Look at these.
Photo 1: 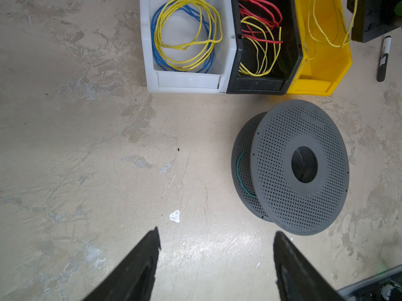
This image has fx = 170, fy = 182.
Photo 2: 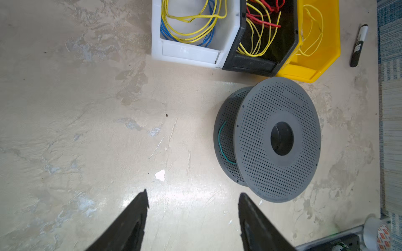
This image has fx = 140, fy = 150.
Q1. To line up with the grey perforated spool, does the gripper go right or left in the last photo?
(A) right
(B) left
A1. (A)

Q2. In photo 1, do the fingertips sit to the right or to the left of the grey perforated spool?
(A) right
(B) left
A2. (B)

